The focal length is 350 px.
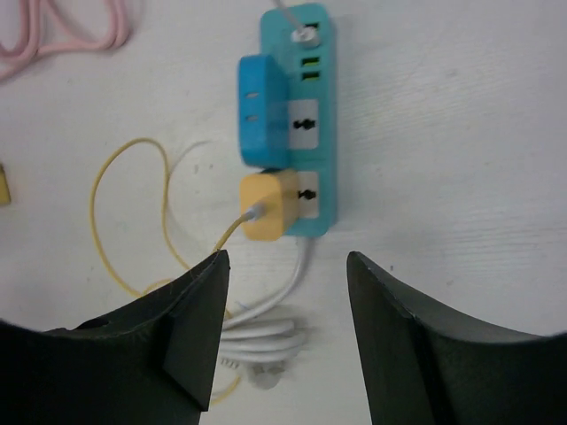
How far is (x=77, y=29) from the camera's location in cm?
32.1

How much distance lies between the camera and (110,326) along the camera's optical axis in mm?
70

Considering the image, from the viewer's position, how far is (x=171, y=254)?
1.096 ft

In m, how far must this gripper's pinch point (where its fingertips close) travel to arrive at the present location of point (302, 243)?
0.140

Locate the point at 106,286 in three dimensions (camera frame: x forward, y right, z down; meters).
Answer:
(0.369, -0.196, 0.073)

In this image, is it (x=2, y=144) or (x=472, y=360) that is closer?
(x=472, y=360)

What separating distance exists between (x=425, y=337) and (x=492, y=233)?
8.53 inches

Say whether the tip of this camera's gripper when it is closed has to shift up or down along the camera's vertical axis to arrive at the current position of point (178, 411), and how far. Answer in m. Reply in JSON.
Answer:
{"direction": "down", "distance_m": 0.030}

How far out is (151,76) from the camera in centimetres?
30.7

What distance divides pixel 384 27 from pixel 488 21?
0.065m

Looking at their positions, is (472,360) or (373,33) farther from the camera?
(373,33)

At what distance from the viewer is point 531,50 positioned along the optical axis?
21.8 centimetres

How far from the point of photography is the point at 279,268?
0.987ft

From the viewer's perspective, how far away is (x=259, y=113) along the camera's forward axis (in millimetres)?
190

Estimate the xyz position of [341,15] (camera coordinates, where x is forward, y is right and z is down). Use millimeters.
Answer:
(249, 37, -146)

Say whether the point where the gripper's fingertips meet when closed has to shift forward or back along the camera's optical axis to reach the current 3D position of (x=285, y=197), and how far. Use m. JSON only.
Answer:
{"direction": "forward", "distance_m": 0.068}

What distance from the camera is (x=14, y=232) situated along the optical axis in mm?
400

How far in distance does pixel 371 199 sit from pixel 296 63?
11.2 centimetres

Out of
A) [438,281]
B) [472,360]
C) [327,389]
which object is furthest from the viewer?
[327,389]

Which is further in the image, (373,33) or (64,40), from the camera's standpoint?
(64,40)

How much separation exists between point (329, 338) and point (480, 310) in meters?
0.121

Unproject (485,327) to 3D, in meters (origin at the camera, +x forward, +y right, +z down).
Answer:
(0.072, 0.041, 0.023)

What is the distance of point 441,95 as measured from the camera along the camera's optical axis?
0.239 m

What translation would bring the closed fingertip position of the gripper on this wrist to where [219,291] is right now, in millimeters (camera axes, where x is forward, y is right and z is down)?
(-17, -26, 10)

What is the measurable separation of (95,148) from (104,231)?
84 millimetres

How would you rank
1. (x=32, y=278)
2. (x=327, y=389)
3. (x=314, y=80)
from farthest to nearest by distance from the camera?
(x=32, y=278) → (x=327, y=389) → (x=314, y=80)

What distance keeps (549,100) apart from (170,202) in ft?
0.992
